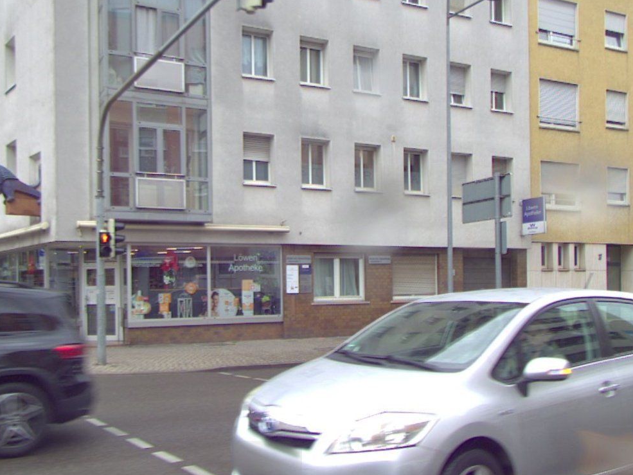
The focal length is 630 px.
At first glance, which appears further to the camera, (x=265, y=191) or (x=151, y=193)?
(x=265, y=191)

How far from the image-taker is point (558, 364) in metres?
4.73

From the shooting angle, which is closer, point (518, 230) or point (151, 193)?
point (151, 193)

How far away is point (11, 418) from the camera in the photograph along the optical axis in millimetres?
5742

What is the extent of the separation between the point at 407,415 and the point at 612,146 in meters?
25.7

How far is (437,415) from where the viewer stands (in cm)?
372

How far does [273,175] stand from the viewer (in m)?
18.6

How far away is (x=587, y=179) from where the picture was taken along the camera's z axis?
25584 millimetres

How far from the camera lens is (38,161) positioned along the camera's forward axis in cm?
1605

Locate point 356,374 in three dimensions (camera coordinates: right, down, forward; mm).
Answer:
(317, 1074, 5151)

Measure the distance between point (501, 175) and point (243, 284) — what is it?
26.5 feet

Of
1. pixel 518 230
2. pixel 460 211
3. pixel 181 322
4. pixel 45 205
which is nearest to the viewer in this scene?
pixel 45 205

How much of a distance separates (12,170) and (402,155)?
40.0ft

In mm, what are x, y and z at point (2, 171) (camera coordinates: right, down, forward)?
(-9546, -1931, 18617)

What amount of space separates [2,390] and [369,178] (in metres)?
16.1

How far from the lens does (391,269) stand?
21.0 m

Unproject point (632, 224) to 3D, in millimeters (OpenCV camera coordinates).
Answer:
(12553, -425, 26761)

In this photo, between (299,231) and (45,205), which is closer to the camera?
(45,205)

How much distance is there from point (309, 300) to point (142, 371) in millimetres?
13071

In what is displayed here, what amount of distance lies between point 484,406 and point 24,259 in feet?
67.3

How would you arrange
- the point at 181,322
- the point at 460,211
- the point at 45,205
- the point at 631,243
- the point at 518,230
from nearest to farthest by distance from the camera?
the point at 45,205 < the point at 181,322 < the point at 460,211 < the point at 518,230 < the point at 631,243

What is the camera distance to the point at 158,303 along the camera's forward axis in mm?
17236

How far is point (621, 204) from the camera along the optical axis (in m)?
26.6
